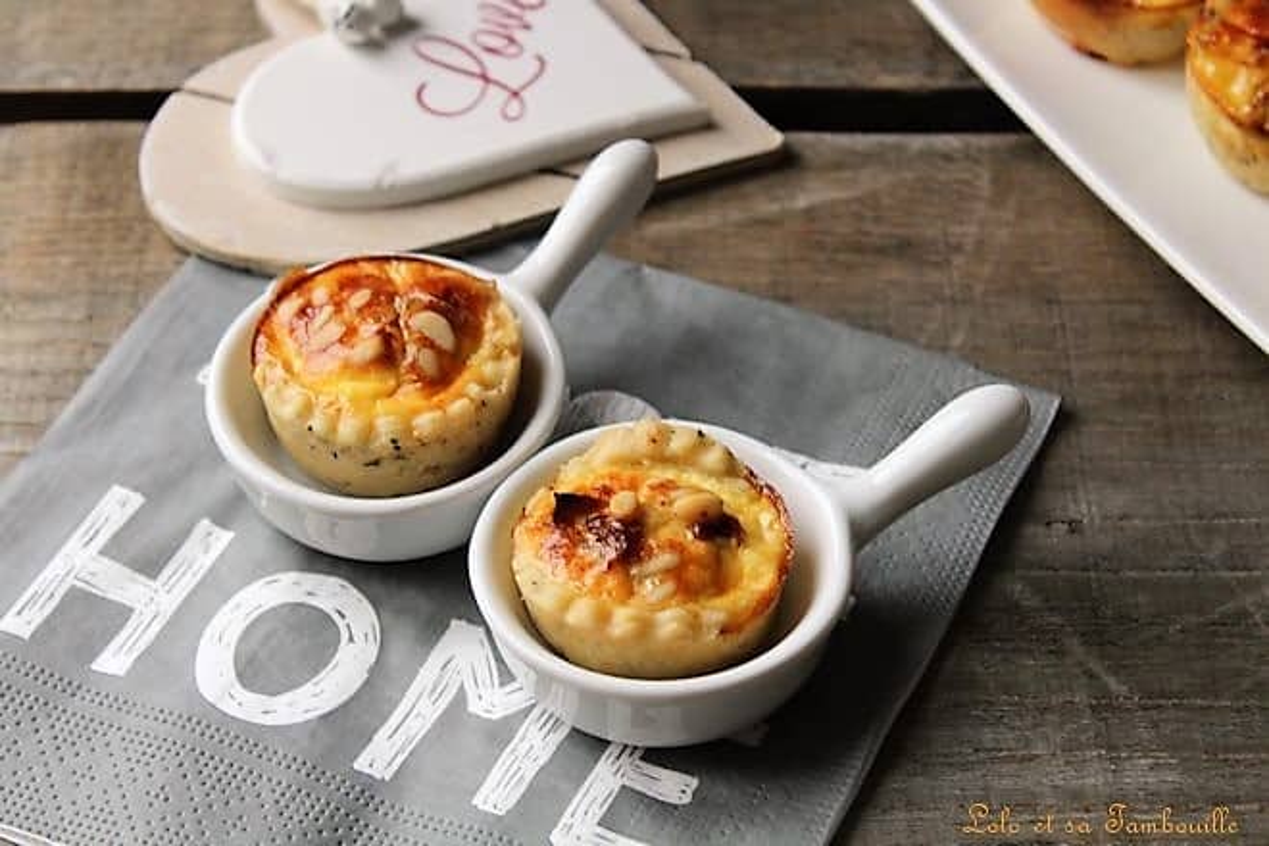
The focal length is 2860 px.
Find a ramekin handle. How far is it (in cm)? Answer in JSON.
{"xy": [933, 458], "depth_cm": 63.7}
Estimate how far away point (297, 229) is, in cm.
76.4
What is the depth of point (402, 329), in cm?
65.1
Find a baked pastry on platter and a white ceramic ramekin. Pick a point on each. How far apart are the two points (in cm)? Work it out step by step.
Baked pastry on platter: at (654, 554), depth ≈ 60.2 cm
White ceramic ramekin: at (802, 597), depth ≈ 62.0 cm
Offset in the image plane ≈ 3.4 cm
Depth offset = 62.0 − 60.2 = 1.8 cm
Distance = √(offset in the image plane² + depth offset²) = √(3.4² + 1.8²) = 3.8 cm
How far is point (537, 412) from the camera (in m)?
0.66
